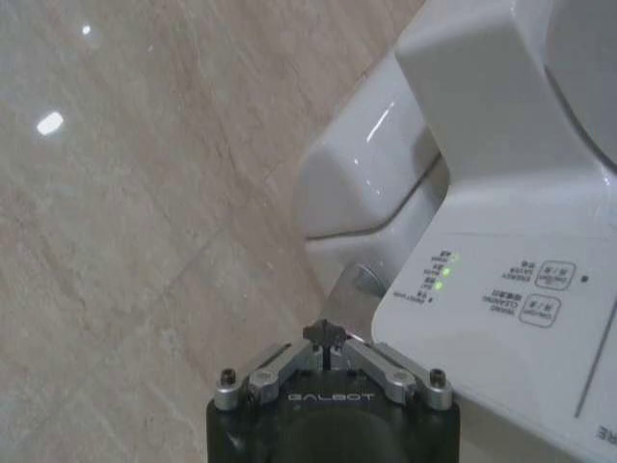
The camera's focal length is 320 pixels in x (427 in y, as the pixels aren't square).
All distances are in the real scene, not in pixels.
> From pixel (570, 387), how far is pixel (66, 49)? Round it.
~16 in
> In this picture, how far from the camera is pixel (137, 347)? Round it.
Looks like 12 in.
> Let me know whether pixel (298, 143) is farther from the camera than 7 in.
Yes
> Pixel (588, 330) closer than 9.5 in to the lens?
Yes
